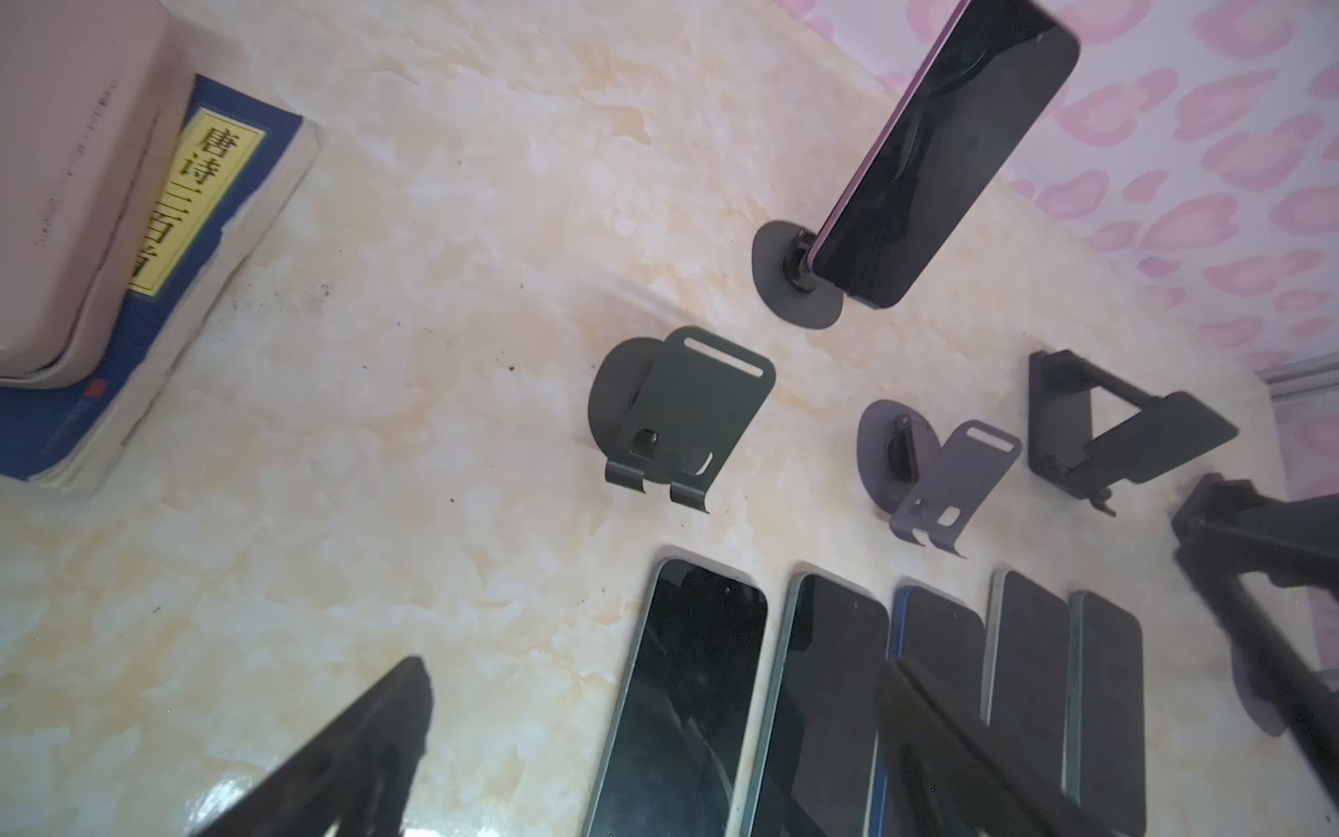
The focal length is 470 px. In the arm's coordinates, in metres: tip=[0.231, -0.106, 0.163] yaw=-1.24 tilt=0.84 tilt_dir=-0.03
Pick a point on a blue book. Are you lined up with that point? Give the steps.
Blue book: at (244, 158)
Spot straight below the gripper: (529, 622)
Gap right in the picture ~ -0.150 m
Gap up in the picture ~ 0.198 m
Picture right, in the arm's axes = (cos(yaw), sin(yaw)) = (cos(-1.24), sin(-1.24)) = (0.325, -0.946)
Picture up, in the arm's axes = (-sin(yaw), cos(yaw)) = (0.946, 0.325)
Move = gap right * picture right + gap up * picture up = -0.150 * (0.325, -0.946) + 0.198 * (0.946, 0.325) = (0.139, 0.206) m
New position = tip + move = (0.231, -0.106) + (0.139, 0.206) = (0.370, 0.100) m
Length of the move = sqrt(0.139**2 + 0.206**2) = 0.249 m
Lined up (within 0.02 m)? 0.249 >= 0.02, so no
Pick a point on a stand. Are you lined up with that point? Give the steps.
Stand: at (1174, 428)
Spot straight below the gripper: (529, 622)
Gap right in the picture ~ 0.431 m
Gap up in the picture ~ 0.113 m
Picture right, in the arm's axes = (cos(yaw), sin(yaw)) = (cos(-1.24), sin(-1.24)) = (0.325, -0.946)
Picture up, in the arm's axes = (-sin(yaw), cos(yaw)) = (0.946, 0.325)
Move = gap right * picture right + gap up * picture up = 0.431 * (0.325, -0.946) + 0.113 * (0.946, 0.325) = (0.247, -0.371) m
New position = tip + move = (0.231, -0.106) + (0.247, -0.371) = (0.478, -0.477) m
Length of the move = sqrt(0.247**2 + (-0.371)**2) = 0.446 m
Lined up (within 0.02 m)? 0.446 >= 0.02, so no
